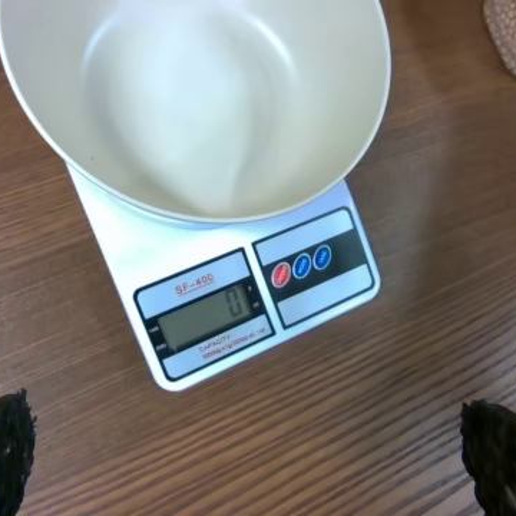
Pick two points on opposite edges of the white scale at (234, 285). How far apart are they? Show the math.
Real size ≈ 14.9 cm
Edges: (115, 283), (347, 189)
Size in pixels = √((347 - 115)² + (283 - 189)²) = 250 px
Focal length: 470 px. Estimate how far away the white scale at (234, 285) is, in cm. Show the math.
Depth = focal length × real size / size in pixels = 470 × 14.9 / 250 = 28.0 cm
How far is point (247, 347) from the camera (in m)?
0.27
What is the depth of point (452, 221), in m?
0.34
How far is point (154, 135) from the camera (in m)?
0.25
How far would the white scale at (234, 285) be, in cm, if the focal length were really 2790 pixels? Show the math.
Depth = focal length × real size / size in pixels = 2790 × 14.9 / 250 = 166.3 cm
